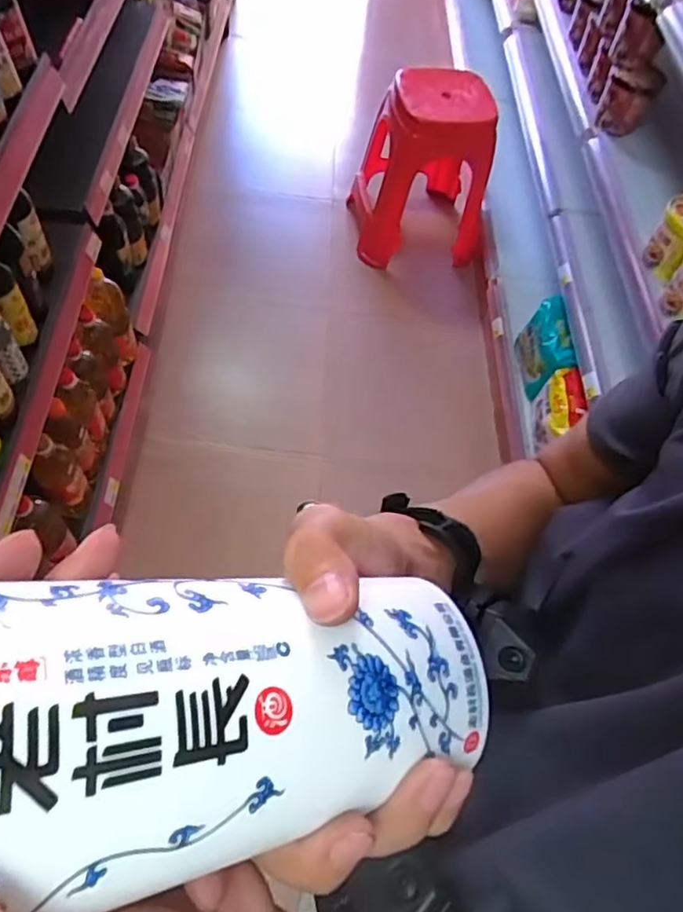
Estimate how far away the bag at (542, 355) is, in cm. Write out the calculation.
Endpoints: (559, 295), (530, 402)
Real span: about 25.3 cm
Span in pixels = sqrt((559 - 530)^2 + (402 - 295)^2) = 111 px
Focal length: about 620 px
Depth = focal length * real span / span in pixels = 620 * 25.3 / 111 = 141.3 cm
